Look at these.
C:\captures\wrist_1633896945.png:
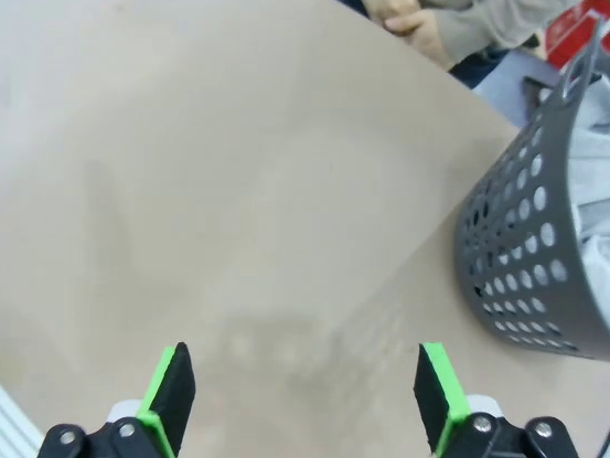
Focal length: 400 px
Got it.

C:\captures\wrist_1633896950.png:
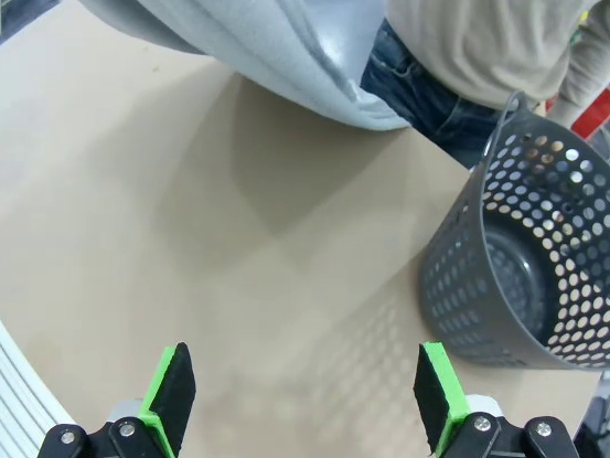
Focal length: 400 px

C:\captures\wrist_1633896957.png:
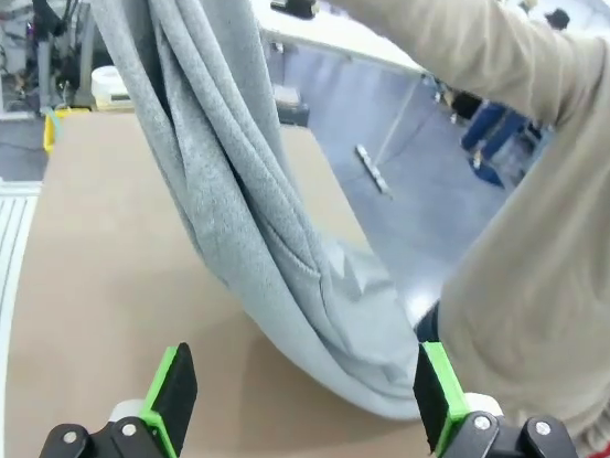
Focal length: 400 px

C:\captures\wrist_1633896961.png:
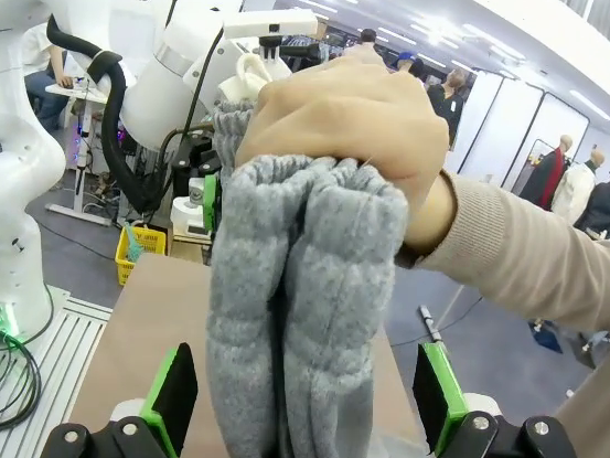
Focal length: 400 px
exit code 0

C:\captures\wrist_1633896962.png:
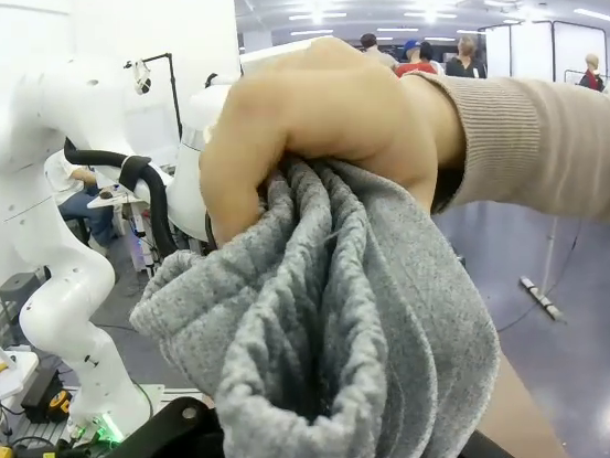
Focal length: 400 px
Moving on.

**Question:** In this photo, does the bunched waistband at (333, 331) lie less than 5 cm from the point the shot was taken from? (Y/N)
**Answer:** N

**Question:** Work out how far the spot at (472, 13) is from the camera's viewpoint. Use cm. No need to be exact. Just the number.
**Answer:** 498

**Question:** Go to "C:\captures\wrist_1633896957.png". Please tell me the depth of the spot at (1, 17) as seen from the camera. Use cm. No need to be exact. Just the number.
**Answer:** 155

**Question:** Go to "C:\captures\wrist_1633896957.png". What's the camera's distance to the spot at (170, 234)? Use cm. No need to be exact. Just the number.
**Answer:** 61

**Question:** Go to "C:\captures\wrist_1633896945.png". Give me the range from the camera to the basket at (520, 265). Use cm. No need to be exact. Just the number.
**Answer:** 25

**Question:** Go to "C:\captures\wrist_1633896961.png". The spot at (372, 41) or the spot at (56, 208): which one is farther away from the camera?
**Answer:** spot at (372, 41)

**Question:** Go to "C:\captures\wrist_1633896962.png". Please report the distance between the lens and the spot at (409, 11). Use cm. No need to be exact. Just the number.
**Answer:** 525

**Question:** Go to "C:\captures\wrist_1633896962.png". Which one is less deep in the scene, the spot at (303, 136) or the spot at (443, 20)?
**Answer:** spot at (303, 136)

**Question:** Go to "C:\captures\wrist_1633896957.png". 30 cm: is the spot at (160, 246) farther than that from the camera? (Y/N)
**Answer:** Y

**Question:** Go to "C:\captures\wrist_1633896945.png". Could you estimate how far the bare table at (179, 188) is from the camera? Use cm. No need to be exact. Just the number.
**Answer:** 37

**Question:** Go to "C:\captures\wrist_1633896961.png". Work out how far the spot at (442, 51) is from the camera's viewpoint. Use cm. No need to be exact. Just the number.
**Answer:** 559

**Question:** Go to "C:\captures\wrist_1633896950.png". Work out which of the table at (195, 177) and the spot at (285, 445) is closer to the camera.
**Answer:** spot at (285, 445)

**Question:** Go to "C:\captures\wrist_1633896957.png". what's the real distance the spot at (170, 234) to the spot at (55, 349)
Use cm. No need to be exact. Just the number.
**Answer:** 26

